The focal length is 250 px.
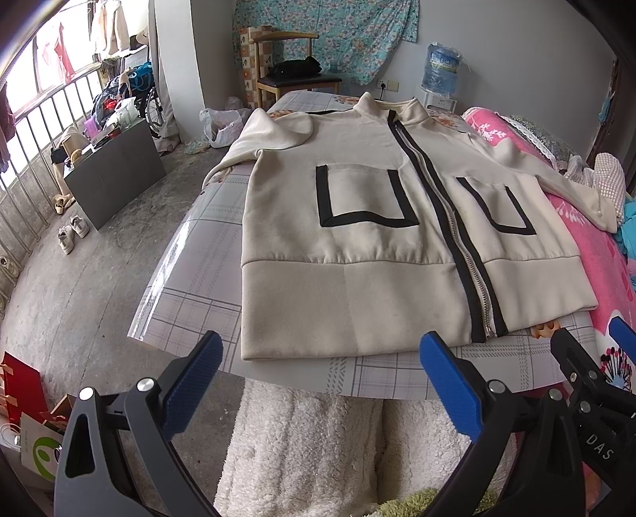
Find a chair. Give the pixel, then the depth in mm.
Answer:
(295,83), 983 mm

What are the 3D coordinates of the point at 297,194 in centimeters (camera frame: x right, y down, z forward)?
(-2.5, -8.9, 29.0)

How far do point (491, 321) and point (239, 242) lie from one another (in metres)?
0.28

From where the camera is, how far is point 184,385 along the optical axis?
6.8 centimetres

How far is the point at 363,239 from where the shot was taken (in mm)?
243

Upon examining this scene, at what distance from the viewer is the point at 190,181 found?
44.60 inches

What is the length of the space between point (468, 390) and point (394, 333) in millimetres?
129

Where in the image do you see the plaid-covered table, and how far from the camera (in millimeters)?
(190, 294), 216 millimeters

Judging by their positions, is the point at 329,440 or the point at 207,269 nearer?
the point at 329,440

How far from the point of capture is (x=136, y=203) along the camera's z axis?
3.463ft

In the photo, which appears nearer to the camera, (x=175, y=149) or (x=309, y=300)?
(x=309, y=300)

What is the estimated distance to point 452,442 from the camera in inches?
5.91

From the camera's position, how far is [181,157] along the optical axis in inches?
51.67

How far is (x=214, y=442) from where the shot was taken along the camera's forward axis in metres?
0.50

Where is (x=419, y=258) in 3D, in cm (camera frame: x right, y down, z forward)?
(10.2, -0.9, 23.2)

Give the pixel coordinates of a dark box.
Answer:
(115, 170)

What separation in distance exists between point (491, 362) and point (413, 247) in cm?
14.2

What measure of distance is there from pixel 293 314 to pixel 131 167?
1371 millimetres

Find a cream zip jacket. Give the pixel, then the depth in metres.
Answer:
[357, 247], 0.237 metres

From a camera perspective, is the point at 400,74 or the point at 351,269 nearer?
the point at 351,269

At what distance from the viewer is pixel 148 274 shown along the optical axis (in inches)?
31.42
